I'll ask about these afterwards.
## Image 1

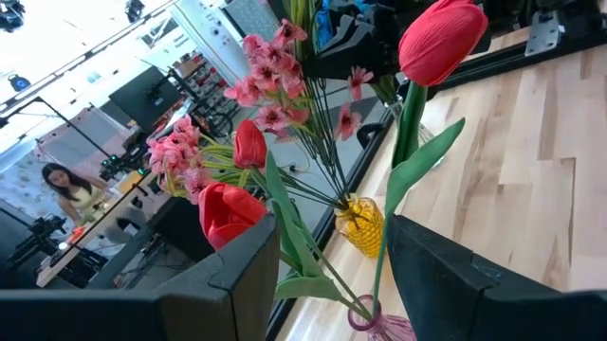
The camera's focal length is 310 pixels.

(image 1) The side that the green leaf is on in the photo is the right.
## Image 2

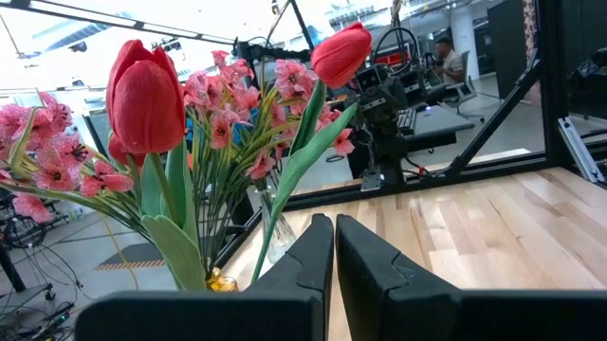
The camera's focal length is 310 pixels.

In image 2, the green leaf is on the left.
